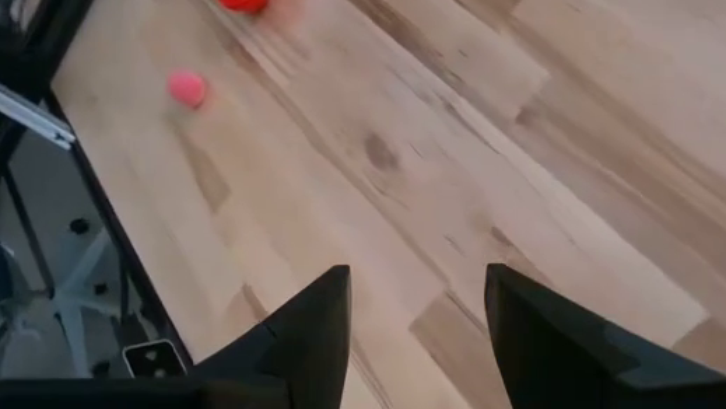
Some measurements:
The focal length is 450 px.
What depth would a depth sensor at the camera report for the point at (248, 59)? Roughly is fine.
Roughly 40 cm.
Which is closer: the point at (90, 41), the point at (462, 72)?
The point at (462, 72).
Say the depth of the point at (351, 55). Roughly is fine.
Roughly 34 cm.
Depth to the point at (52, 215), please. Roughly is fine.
Roughly 206 cm.
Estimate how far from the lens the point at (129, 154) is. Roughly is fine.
Roughly 48 cm.
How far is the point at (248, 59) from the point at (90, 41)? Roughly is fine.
Roughly 27 cm.
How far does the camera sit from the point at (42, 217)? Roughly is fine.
Roughly 211 cm.
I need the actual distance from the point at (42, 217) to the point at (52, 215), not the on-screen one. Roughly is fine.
Roughly 9 cm.
